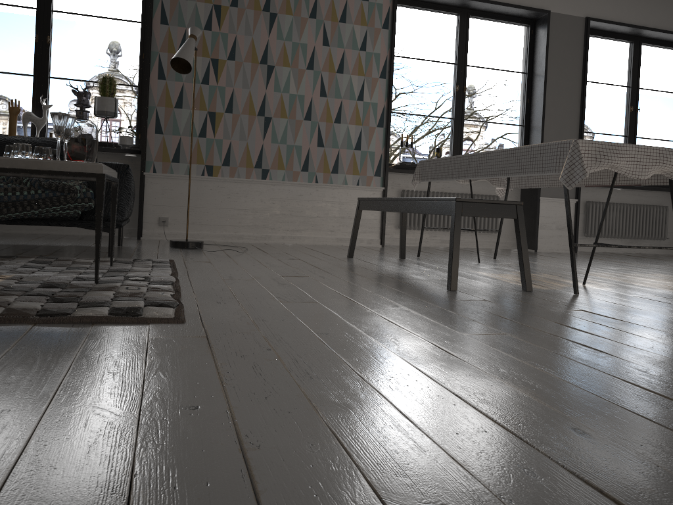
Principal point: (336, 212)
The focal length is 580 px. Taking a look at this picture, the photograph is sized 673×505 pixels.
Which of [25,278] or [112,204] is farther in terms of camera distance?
[112,204]

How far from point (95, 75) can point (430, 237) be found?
32.2 m

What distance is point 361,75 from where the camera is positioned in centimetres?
575

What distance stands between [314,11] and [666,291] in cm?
392

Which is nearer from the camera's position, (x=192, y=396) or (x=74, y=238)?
(x=192, y=396)

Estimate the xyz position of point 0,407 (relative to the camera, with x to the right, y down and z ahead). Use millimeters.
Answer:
(-590, 342, 1021)

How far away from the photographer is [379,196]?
5.83 meters

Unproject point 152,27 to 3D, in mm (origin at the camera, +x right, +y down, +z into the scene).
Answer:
(-1638, -1653, 5186)

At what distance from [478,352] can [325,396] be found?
0.59 m

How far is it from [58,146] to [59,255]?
3.87 ft

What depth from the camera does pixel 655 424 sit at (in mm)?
1109

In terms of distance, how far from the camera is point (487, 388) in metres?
1.28

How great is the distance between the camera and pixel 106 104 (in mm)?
5029

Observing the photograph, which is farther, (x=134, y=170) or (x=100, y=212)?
(x=134, y=170)

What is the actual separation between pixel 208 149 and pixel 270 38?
1.21m

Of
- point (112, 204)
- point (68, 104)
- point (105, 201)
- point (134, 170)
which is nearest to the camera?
point (112, 204)

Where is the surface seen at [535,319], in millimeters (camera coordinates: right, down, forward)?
(745, 398, 2172)

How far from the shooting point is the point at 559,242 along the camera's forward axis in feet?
21.2

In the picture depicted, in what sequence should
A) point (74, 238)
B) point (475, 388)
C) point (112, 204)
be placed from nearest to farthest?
point (475, 388)
point (112, 204)
point (74, 238)

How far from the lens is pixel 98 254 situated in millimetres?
2353

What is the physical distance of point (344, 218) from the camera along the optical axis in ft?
18.8

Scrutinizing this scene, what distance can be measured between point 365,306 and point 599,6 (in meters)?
5.78

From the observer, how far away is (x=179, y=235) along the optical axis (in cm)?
528
